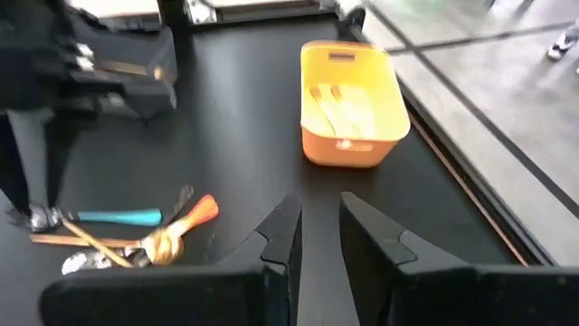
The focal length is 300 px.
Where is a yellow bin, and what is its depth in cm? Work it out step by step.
Position in the image: (355, 114)
Opposite edges: (301, 104), (403, 104)
Size in pixels = 403 - 301 = 102 px
Real size ≈ 17.2 cm
Distance = focal length × real size / size in pixels = 300 × 17.2 / 102 = 50.6 cm
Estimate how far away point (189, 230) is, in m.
0.376
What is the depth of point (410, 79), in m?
1.860
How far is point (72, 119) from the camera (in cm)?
48.2
